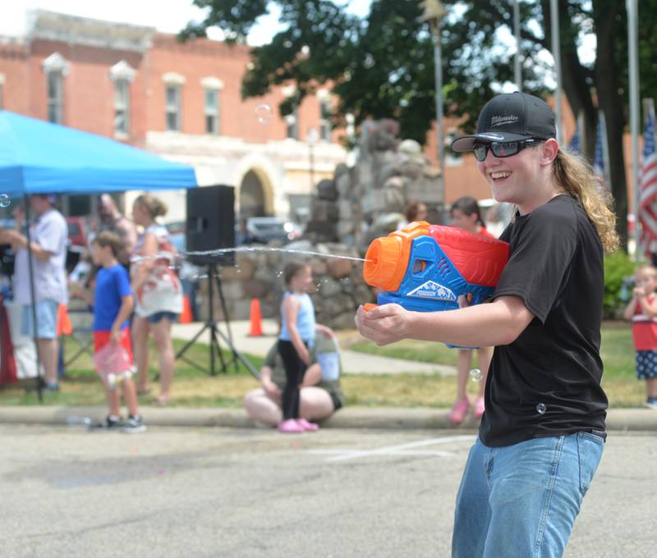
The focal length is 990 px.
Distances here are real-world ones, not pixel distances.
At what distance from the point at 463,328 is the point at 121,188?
7.70 m

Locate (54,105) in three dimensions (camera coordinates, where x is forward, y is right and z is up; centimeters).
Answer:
(4031, -1112, 705)

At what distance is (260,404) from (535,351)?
5.56m

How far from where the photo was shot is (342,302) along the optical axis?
15.0 meters

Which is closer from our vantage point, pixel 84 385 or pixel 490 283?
pixel 490 283

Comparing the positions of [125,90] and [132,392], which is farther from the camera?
[125,90]

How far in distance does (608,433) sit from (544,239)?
5.17m

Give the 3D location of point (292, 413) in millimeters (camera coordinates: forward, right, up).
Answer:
(7898, -284, -1075)

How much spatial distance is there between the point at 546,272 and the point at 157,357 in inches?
417

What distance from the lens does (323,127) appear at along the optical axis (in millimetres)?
42188

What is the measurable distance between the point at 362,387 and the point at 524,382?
690 cm

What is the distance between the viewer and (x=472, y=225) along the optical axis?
24.1 ft

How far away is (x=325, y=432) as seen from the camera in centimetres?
791

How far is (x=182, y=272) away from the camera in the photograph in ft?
51.0

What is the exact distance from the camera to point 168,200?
1591 inches

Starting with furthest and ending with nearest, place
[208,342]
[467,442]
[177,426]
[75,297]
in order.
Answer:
[75,297], [208,342], [177,426], [467,442]

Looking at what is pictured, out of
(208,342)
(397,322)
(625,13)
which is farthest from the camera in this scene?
(625,13)

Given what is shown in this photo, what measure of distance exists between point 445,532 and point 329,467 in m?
1.70

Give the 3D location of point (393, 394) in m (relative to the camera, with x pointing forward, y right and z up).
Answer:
(9.03, 0.59, -1.05)

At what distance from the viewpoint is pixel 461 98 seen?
87.5ft

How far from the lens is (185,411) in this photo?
8.61 meters

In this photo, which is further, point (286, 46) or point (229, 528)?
point (286, 46)

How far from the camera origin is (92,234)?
612 inches
